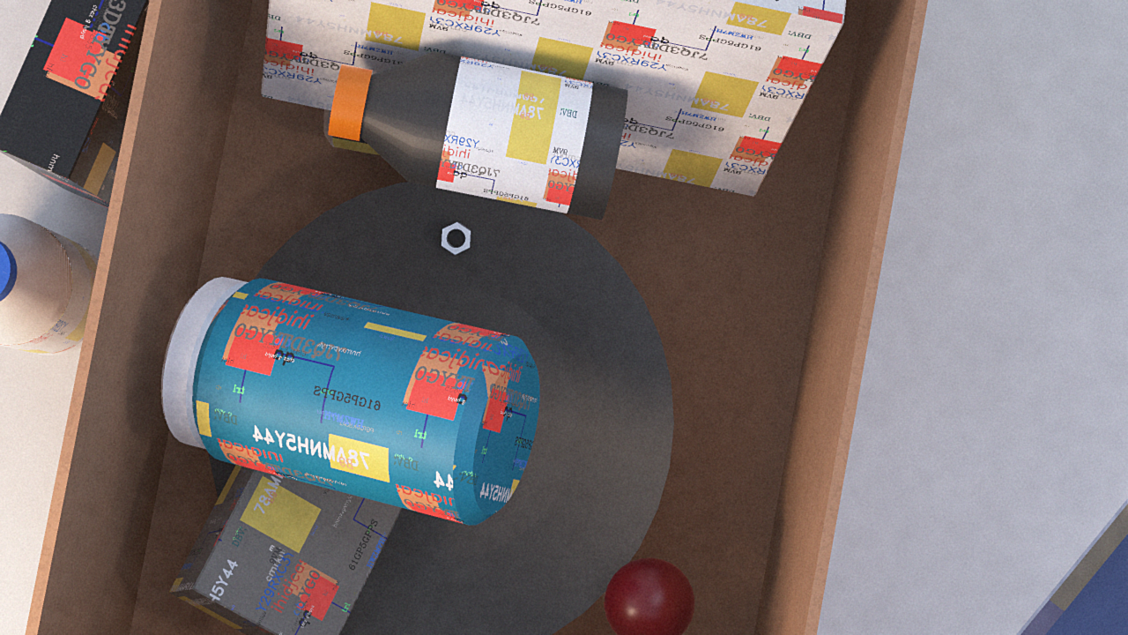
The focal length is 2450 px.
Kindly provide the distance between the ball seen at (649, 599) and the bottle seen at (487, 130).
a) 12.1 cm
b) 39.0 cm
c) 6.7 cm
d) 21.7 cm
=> d
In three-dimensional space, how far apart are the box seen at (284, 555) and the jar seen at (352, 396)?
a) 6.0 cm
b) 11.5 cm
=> b
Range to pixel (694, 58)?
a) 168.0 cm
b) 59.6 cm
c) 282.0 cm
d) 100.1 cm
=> d
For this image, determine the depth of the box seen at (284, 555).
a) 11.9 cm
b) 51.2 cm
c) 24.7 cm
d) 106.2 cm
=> d
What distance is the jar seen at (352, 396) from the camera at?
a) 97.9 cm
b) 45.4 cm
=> a
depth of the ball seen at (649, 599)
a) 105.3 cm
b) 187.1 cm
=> a
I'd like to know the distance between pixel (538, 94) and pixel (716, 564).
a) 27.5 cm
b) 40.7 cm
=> a
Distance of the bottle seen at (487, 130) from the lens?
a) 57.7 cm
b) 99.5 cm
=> b
